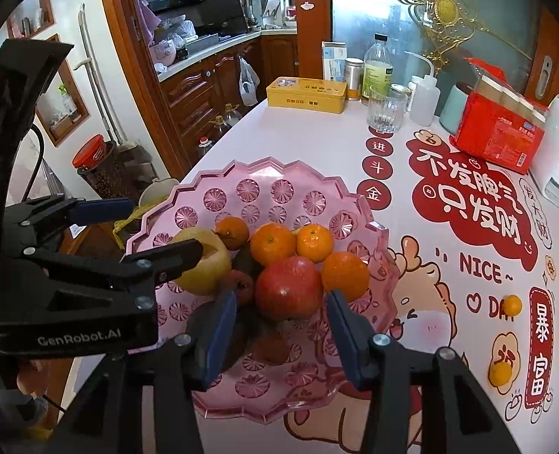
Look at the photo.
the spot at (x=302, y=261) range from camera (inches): 8.0
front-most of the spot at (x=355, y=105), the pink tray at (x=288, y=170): pink tray at (x=288, y=170)
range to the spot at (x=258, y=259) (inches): 8.7
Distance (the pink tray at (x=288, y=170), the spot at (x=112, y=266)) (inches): 9.0
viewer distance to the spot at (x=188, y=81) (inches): 42.6
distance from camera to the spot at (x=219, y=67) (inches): 49.9
